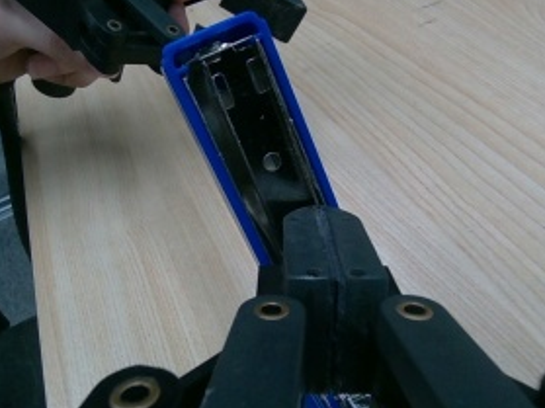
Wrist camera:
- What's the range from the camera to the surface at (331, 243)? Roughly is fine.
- 3 inches
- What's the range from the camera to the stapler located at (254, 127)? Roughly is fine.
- 4 inches
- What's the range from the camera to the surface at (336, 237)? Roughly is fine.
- 4 inches
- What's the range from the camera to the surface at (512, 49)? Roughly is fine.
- 11 inches
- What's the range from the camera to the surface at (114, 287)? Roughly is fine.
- 8 inches
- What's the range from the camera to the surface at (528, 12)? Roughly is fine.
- 12 inches
